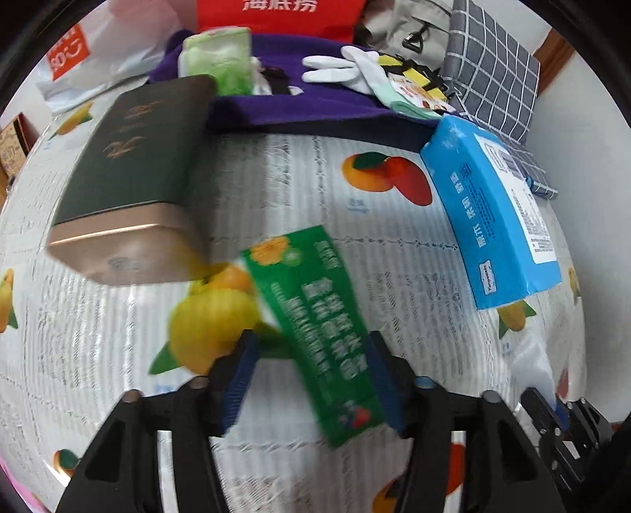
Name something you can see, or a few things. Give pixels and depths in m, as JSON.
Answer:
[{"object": "purple cloth", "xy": [315, 98], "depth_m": 0.145}, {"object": "dark green tin", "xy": [130, 169], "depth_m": 0.074}, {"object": "white fruit-print sheet", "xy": [299, 189], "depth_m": 0.160}, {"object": "blue tissue pack", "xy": [497, 208], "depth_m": 0.124}, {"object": "green packet", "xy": [315, 315], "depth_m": 0.132}]

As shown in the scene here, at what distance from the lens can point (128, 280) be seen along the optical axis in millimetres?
110

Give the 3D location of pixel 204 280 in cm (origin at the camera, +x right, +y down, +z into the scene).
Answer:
(-6.1, 0.3, 12.9)

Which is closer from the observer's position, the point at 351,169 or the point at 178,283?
the point at 178,283

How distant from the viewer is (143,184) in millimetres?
73

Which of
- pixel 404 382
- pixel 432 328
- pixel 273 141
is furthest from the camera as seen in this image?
pixel 273 141

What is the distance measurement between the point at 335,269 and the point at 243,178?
0.089m

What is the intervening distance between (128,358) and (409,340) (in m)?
0.170

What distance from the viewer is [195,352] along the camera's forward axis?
11.5cm

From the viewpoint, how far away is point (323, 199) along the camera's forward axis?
161 mm

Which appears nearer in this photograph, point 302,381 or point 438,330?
point 302,381

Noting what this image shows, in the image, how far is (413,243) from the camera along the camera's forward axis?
6.43 inches

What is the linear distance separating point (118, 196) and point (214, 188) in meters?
0.084

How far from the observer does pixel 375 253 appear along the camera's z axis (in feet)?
0.507

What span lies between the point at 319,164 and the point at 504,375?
0.232 meters

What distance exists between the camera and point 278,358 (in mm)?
122

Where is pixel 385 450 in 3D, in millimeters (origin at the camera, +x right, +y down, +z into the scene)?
(45, 106, 113)

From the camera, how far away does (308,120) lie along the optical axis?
0.500 ft
